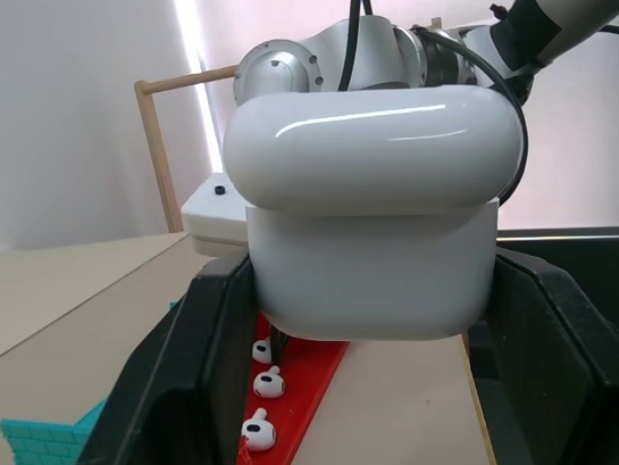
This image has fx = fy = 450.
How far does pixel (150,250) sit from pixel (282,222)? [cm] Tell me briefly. The distance from pixel (282,222) to pixel (150,250) is 63.8 centimetres.
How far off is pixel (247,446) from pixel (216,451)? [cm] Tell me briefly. The 3D distance between pixel (216,451) and pixel (247,446) comes to 15.8 centimetres.
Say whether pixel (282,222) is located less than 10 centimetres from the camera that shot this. yes
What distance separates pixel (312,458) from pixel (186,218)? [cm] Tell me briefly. The distance from pixel (312,458) to pixel (186,218) is 12.6 centimetres.
